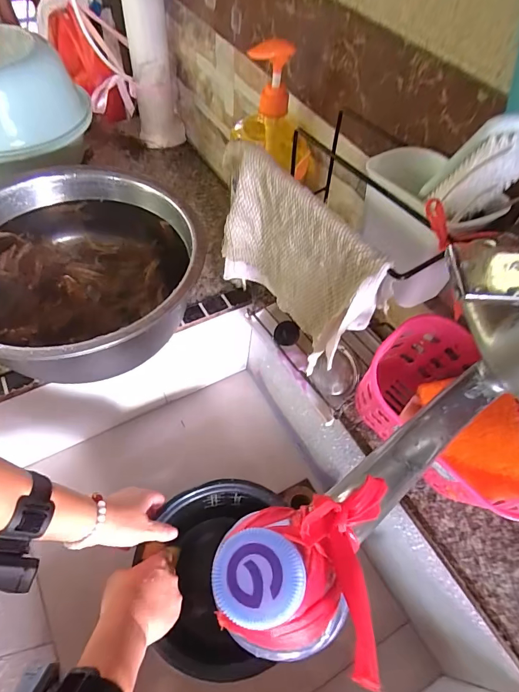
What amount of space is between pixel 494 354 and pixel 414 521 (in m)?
0.281

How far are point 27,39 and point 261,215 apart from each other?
0.625 m

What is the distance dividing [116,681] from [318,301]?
1.251 ft

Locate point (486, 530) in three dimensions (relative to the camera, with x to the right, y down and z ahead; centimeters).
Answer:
(25.1, 20.9, 42.0)

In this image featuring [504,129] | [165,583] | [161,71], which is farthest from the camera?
[161,71]

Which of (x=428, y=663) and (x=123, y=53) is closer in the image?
(x=428, y=663)

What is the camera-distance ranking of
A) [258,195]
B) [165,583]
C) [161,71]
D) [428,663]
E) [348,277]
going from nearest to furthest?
[348,277], [258,195], [165,583], [428,663], [161,71]

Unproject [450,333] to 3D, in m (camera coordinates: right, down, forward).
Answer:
(0.186, -0.009, 0.391)

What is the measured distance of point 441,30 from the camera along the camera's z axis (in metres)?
0.357

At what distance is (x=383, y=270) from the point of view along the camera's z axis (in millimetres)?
279

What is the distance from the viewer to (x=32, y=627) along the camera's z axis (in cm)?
44.8

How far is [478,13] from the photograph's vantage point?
335mm

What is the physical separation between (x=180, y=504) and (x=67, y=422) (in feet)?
0.812

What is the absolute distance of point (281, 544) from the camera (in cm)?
12.4

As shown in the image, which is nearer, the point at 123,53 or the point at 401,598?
the point at 401,598

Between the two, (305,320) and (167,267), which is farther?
(167,267)

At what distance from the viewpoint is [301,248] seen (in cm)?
34.5

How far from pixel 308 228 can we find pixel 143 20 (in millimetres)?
667

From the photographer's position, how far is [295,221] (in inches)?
13.24

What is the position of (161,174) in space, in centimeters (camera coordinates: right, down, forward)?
(-20.7, -34.8, 81.6)

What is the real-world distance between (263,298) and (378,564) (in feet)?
1.454

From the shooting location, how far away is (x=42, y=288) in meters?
0.496

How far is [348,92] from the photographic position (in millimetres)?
459
